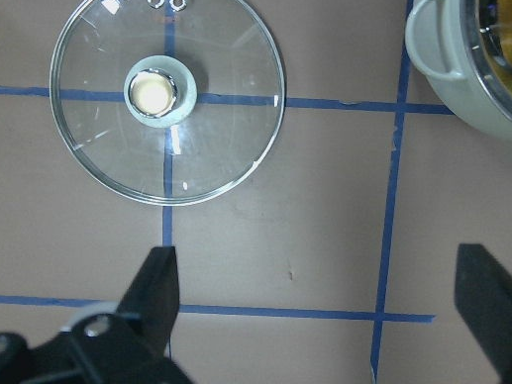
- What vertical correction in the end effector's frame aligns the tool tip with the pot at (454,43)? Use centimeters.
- 7.4 centimeters up
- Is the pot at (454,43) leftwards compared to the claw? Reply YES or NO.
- NO
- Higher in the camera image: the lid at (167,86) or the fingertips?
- the lid at (167,86)
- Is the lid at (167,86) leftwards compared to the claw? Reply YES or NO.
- YES
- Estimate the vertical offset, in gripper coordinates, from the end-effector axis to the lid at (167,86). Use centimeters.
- 3.7 centimeters up
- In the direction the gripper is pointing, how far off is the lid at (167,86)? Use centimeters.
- 26.5 centimeters
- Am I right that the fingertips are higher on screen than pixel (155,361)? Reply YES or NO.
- YES
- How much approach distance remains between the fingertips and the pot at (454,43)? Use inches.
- 8.2 inches
